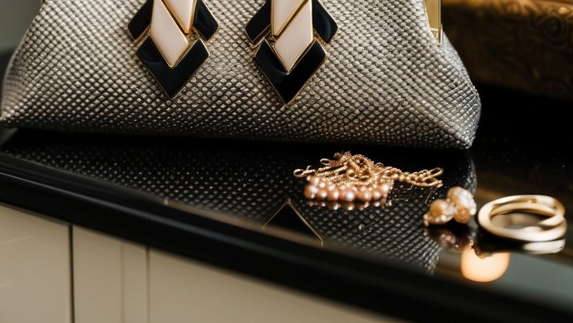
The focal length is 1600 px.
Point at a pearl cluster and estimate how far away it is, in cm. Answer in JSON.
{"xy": [346, 191], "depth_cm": 75.6}
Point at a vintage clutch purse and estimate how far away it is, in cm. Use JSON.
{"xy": [244, 36], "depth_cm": 82.1}
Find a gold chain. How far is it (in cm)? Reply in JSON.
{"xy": [367, 172], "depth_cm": 78.8}
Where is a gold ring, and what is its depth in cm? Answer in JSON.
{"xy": [527, 212], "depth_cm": 74.1}
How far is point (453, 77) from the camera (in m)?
0.807
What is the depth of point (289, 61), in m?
0.806
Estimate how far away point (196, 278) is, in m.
0.744
